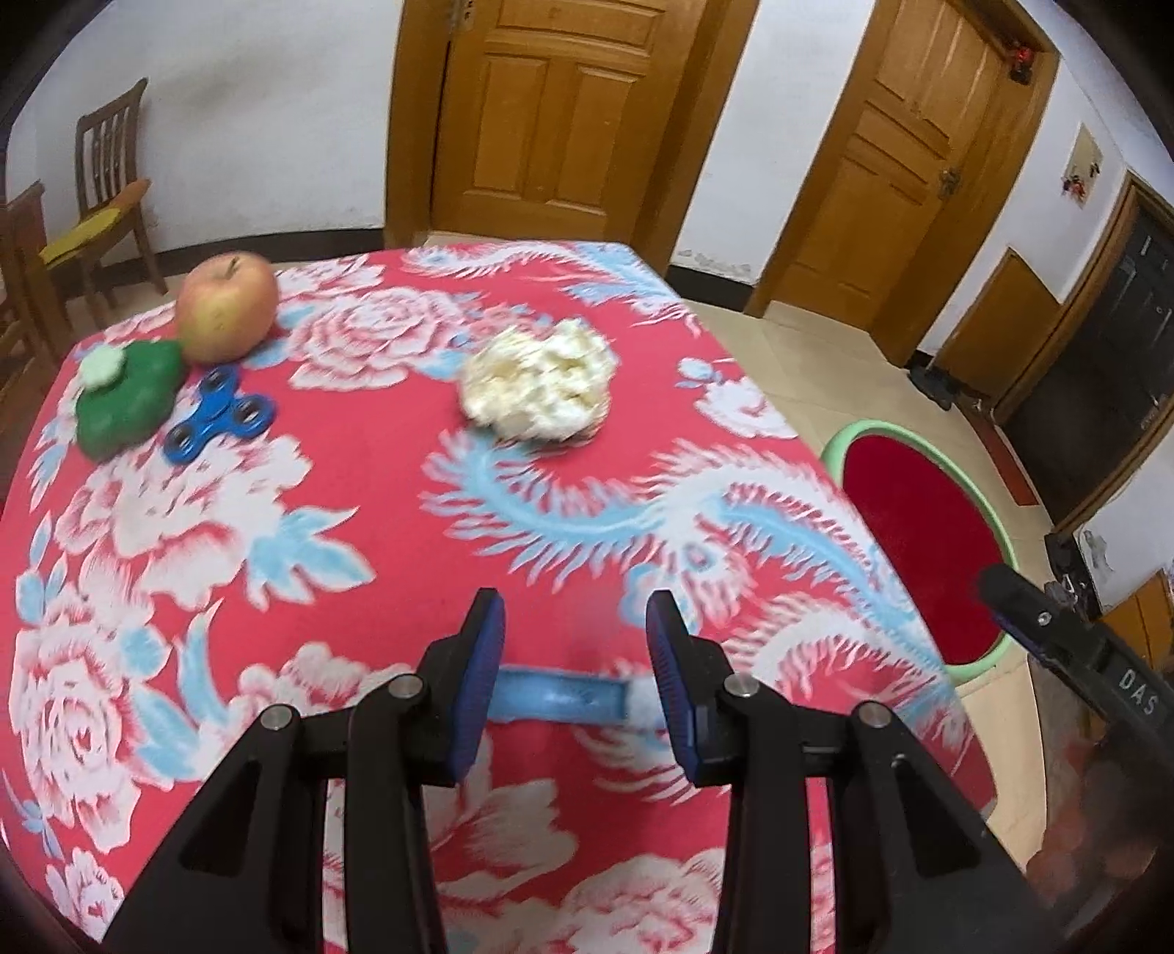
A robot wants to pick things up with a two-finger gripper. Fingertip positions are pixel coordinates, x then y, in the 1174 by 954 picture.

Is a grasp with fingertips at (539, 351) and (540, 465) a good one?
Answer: Yes

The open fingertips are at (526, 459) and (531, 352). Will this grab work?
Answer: Yes

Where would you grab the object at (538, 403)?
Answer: [[440, 388], [622, 411]]

